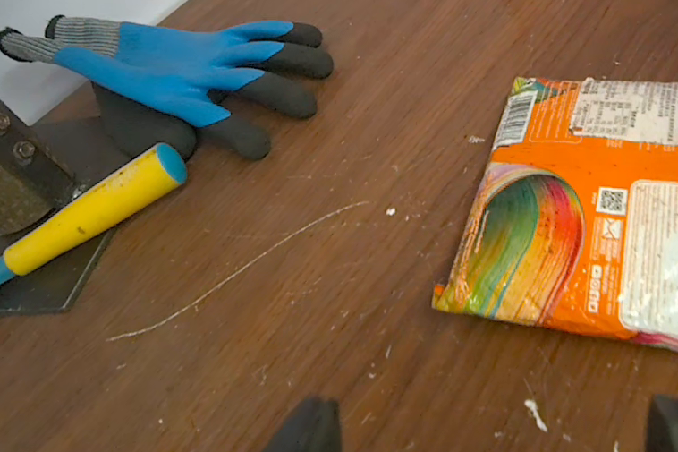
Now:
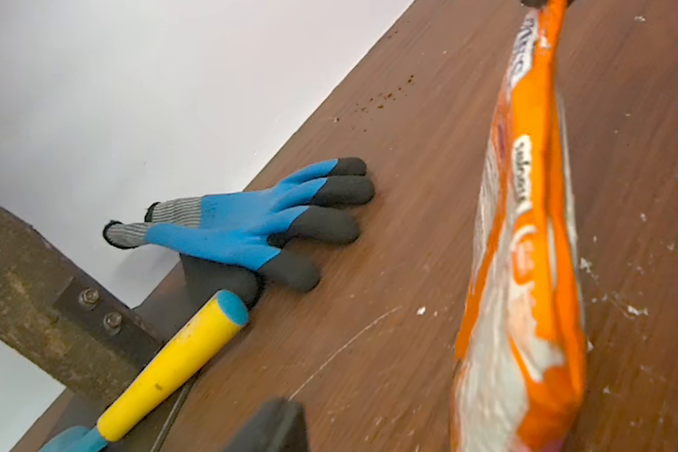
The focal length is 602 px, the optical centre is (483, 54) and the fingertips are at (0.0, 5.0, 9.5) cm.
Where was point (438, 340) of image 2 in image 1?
[410, 246]
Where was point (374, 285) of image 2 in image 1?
[335, 171]
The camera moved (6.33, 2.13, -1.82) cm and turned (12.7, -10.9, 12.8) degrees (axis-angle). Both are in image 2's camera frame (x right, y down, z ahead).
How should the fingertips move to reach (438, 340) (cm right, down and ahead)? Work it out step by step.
Match in image 1: (410, 246)
Lens distortion: small
Without the rotation = (410, 246) rotated by (-12.7, 10.9, -12.8) degrees = (588, 407)
Parallax in x = 588 - 438 = 150 px
Pixels from centre = 588 - 483 = 105 px
Depth = (focal length * move right - pixels from centre * move ahead) / parallax = (602 * 6.33 - 105 * (-1.82)) / 150 = (3810.66 - (-191.1)) / 150 = 4001.76 / 150 = 26.7 cm
Right of the camera ~ -2.0 cm
Down from the camera ~ 11.8 cm
Offset = (right, down, depth) - fingertips = (-2.0, 11.8, 26.7) - (0.0, 5.0, 9.5) = (-2.0, 6.8, 17.2) cm
Between the fingers? no
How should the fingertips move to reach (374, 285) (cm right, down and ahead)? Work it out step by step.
Match in image 1: (335, 171)
Lens distortion: small
Without the rotation = (335, 171) rotated by (-12.7, 10.9, -12.8) degrees = (492, 332)
Parallax in x = 492 - 374 = 118 px
Pixels from centre = 492 - 483 = 9 px
Depth = (focal length * move right - pixels from centre * move ahead) / parallax = (602 * 6.33 - 9 * (-1.82)) / 118 = (3810.66 - (-16.38)) / 118 = 3827.04 / 118 = 32.4 cm
Right of the camera ~ -5.9 cm
Down from the camera ~ 11.6 cm
Offset = (right, down, depth) - fingertips = (-5.9, 11.6, 32.4) - (0.0, 5.0, 9.5) = (-5.9, 6.6, 22.9) cm
Between the fingers? no
